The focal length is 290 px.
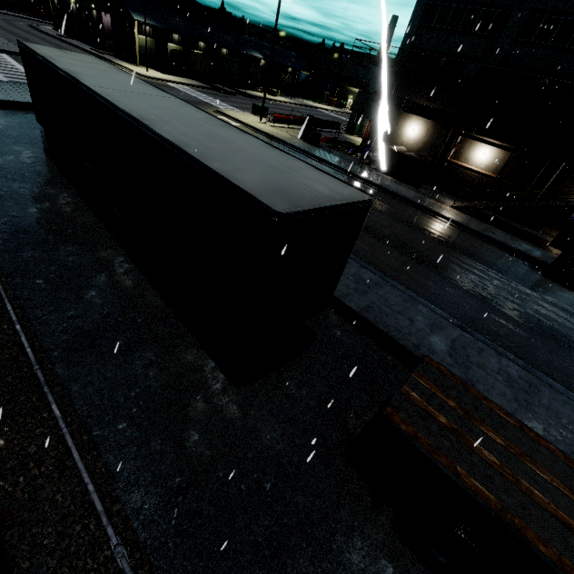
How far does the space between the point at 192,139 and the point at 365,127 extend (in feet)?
134

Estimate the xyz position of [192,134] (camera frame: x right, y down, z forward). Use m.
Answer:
(-2.03, -3.26, 6.24)

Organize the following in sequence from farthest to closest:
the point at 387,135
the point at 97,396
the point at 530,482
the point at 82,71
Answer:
the point at 387,135, the point at 82,71, the point at 97,396, the point at 530,482

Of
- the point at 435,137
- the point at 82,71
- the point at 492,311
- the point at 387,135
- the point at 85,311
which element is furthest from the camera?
the point at 387,135

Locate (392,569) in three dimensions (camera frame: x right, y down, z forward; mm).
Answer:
(1633, 4356, 4464)

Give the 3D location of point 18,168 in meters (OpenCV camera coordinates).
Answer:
(-10.70, -4.73, 11.61)

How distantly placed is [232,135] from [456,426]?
763 cm

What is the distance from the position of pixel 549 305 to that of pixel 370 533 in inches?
521

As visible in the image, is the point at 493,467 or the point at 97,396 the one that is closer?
the point at 493,467

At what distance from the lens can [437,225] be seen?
17894 mm

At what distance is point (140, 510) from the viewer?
13.5 ft

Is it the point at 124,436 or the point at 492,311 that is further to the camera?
the point at 492,311

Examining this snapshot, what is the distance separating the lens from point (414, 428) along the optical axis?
4645 mm

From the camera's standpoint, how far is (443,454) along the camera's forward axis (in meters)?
4.39

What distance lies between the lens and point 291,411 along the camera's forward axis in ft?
20.1

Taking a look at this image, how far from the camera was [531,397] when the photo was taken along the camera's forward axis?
7515 millimetres

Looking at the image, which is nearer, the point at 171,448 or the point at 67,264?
the point at 171,448

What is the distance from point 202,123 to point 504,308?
12590mm

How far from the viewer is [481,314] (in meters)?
10.7

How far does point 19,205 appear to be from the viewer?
30.6 feet

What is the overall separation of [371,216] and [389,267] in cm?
542

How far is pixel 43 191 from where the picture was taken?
10.7 metres

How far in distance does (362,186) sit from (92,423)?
20668mm
